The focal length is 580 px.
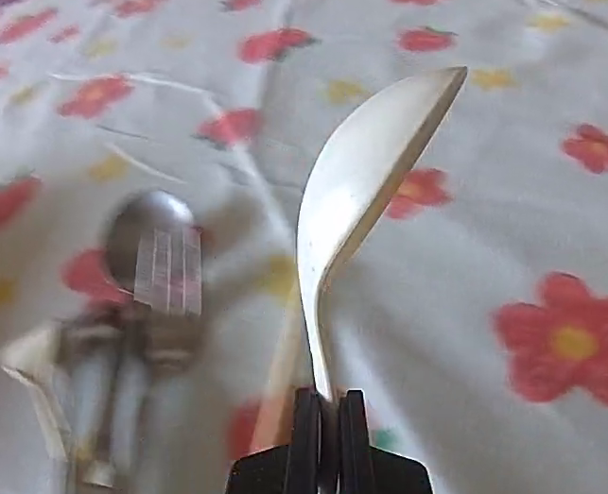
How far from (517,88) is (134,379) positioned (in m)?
0.24

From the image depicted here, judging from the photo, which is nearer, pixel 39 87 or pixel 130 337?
pixel 130 337

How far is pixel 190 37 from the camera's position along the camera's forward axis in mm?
411

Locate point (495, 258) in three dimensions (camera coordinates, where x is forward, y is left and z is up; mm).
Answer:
(213, -72, -4)

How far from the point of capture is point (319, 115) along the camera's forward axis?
0.990 feet

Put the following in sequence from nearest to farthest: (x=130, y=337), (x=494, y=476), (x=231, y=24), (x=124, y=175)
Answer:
1. (x=494, y=476)
2. (x=130, y=337)
3. (x=124, y=175)
4. (x=231, y=24)

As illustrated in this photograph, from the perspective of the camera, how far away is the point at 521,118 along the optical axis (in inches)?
10.64

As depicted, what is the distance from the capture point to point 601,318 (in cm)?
18.5

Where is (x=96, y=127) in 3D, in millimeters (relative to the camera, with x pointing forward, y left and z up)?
(344, 130, 75)

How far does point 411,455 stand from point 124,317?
120mm

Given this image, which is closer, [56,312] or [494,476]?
[494,476]

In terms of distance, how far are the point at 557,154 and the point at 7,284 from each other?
268 millimetres

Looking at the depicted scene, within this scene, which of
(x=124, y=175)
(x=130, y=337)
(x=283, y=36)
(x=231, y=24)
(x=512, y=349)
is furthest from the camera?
(x=231, y=24)

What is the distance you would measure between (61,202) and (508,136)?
231mm

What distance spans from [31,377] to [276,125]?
178 millimetres

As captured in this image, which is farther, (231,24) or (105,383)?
(231,24)

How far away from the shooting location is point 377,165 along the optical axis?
125mm

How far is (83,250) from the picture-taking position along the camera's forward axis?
0.26m

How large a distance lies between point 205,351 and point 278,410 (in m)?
0.04

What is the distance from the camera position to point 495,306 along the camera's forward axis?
19.8cm

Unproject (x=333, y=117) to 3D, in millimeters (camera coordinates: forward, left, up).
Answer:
(298, -15, 67)

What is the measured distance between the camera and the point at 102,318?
216 millimetres

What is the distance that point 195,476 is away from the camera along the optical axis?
17.5 cm
